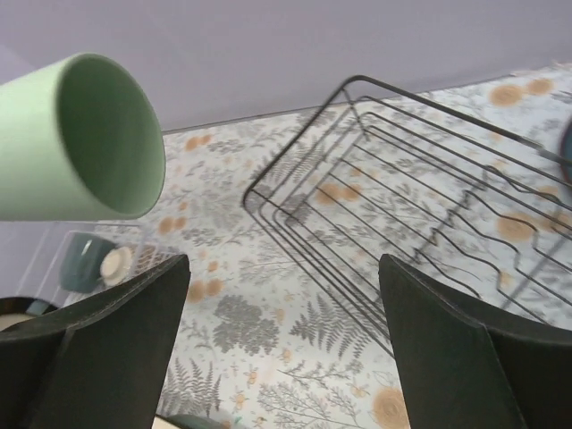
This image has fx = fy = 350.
If something struck the rack @ x=399, y=174 on its right as seen in the photo, would the rack @ x=399, y=174 move toward the edge or the middle of the frame?
The middle

Would a sideways shift to the camera's left take the gripper toward or away from the pale green cup?
Toward

When adding a border on one side to centre the pale green cup, which side is left without a border, left or right?
Right

With 12 o'clock as straight ahead, which is closer to the direction of the rack @ x=399, y=174 for a viewer in front of the camera looking back at it: 9 o'clock or 3 o'clock?
9 o'clock

